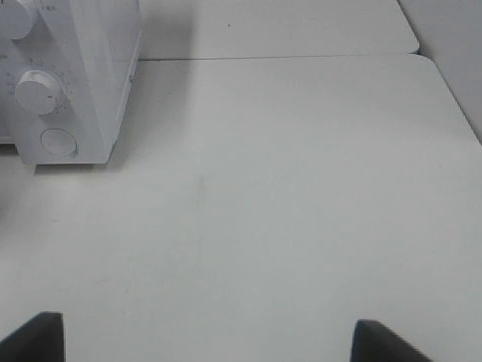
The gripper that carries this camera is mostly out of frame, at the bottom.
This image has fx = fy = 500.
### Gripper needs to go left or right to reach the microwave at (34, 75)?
left

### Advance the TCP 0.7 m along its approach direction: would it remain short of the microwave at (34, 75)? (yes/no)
no

